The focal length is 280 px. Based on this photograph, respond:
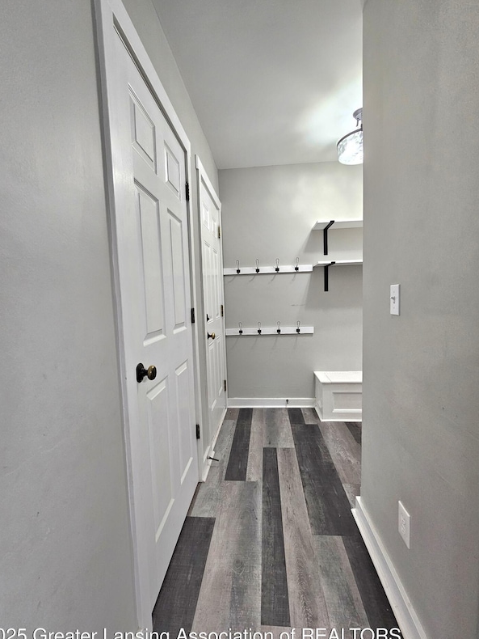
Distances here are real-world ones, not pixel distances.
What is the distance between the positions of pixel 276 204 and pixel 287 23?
60.5 inches

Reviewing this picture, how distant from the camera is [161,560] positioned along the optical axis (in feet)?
3.77

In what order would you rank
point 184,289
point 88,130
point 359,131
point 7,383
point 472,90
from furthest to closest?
point 359,131
point 184,289
point 88,130
point 472,90
point 7,383

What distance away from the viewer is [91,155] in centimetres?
75

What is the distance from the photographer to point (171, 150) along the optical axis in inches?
56.5

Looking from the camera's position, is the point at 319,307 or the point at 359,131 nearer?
the point at 359,131

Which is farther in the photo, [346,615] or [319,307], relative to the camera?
[319,307]

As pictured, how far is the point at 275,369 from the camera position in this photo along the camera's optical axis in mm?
3000

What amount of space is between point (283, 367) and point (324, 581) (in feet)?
6.37

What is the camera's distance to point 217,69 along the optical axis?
1659 mm

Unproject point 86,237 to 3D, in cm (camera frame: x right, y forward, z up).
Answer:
(-39, 72, 21)

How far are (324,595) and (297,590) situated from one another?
10cm

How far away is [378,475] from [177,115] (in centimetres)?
209

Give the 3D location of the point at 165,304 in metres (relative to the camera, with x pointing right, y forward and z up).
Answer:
(-0.34, 1.28, 0.07)

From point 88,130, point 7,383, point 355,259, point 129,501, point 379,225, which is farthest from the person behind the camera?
point 355,259

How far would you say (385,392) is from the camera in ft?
3.76

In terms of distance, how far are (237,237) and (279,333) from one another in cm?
112

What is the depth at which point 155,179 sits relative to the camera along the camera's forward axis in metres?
1.20

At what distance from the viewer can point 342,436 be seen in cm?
234

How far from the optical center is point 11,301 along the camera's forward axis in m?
0.49

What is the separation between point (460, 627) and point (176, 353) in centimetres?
128

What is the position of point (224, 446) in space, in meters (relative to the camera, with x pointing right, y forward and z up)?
(-0.12, 2.23, -1.02)

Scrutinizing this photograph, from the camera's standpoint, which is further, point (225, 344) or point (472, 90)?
point (225, 344)
